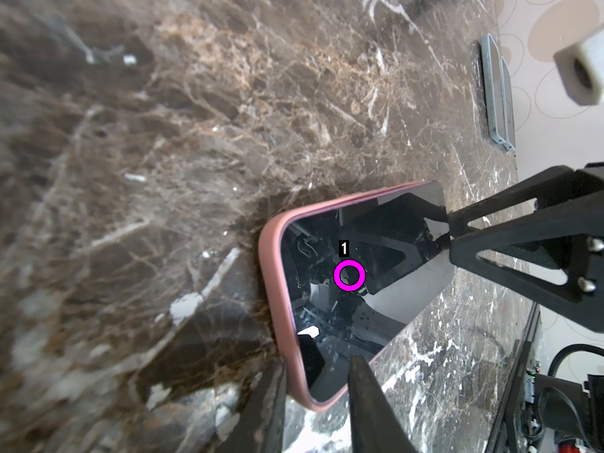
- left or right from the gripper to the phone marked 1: right
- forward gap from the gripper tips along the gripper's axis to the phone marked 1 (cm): 3.2
